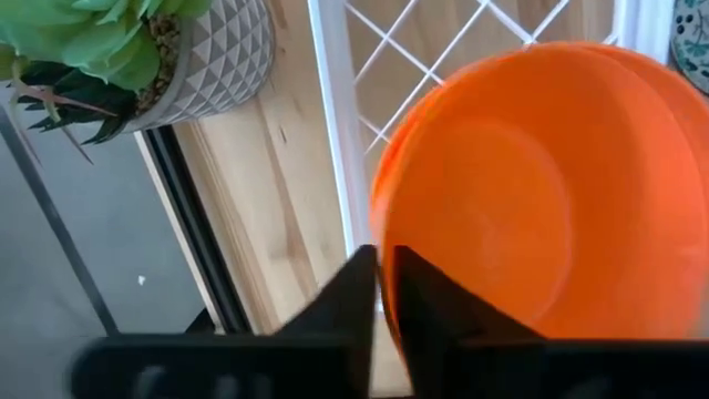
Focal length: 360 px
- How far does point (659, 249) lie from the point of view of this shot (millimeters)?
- 130 mm
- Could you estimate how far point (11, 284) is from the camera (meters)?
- 1.549 m
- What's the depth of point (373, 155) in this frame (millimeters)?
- 327 mm
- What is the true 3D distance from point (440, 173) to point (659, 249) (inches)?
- 3.3 in
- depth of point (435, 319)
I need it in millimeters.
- 66 mm
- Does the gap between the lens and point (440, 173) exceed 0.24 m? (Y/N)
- N
